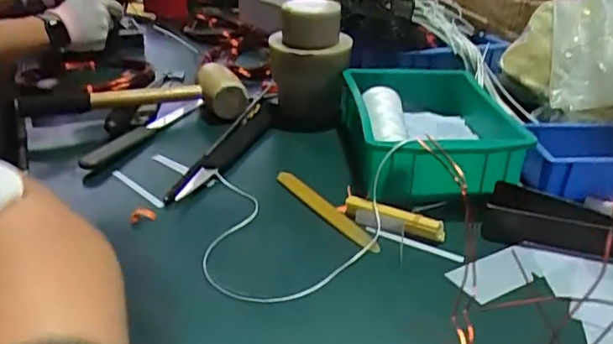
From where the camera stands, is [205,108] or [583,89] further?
[205,108]

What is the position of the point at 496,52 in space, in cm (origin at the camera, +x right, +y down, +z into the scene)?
(26.8, -16.9, 78.4)

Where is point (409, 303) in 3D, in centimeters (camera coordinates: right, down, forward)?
(8.9, 11.3, 47.8)

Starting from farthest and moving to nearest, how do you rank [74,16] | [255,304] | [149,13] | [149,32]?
[149,13], [149,32], [74,16], [255,304]

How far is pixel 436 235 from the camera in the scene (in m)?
0.52

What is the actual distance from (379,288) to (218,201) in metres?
0.19

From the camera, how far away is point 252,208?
0.56 metres

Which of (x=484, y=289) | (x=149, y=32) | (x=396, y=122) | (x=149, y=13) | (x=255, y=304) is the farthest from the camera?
(x=149, y=13)

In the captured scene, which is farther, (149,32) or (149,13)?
(149,13)

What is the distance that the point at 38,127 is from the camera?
711 millimetres

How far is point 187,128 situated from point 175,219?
0.24 m

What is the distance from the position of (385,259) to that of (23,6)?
3.029 ft

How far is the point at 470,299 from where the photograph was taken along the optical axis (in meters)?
0.49

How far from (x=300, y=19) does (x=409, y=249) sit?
0.29 m

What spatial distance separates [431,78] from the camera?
28.17 inches

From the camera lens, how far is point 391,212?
53.8 cm

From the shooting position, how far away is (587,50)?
677mm

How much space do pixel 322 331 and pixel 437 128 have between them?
0.34 metres

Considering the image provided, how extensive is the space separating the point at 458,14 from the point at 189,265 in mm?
620

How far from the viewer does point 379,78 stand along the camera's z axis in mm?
667

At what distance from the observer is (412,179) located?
1.887ft

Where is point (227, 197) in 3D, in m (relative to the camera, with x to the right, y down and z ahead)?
(-0.083, 0.027, 0.578)

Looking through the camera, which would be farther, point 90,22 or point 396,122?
point 90,22
